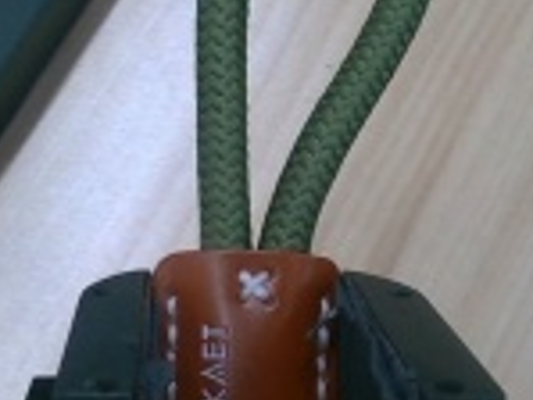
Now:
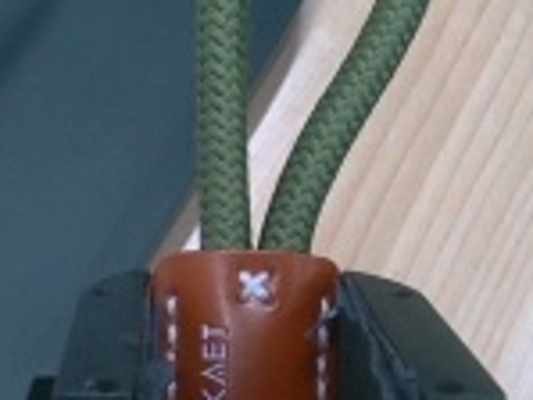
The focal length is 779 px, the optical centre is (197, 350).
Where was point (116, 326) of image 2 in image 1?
on the gripper
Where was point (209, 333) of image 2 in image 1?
moved
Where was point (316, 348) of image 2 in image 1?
moved
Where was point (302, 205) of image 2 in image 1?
on the gripper
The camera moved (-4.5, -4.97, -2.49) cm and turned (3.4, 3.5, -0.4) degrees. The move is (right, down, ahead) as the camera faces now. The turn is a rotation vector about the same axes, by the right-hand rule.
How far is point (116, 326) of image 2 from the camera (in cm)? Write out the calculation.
Same point in image 1: it moves with the camera, so can't triangulate
Depth ≈ 9.3 cm
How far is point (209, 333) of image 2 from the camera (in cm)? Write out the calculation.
Same point in image 1: it moved, so can't triangulate
Depth ≈ 9.4 cm
